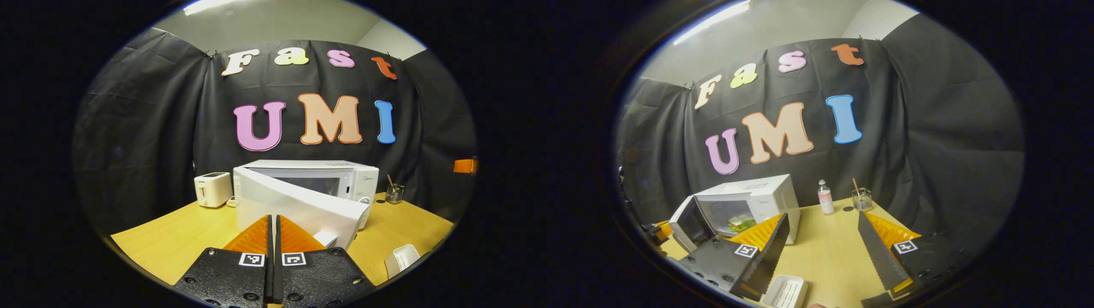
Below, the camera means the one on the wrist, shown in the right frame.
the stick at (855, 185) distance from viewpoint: 68.5 cm.
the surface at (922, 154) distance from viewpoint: 66.0 cm.
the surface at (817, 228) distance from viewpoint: 51.8 cm.
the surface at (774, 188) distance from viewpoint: 41.6 cm.
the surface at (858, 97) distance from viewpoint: 72.3 cm.
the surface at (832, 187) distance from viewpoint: 78.0 cm.
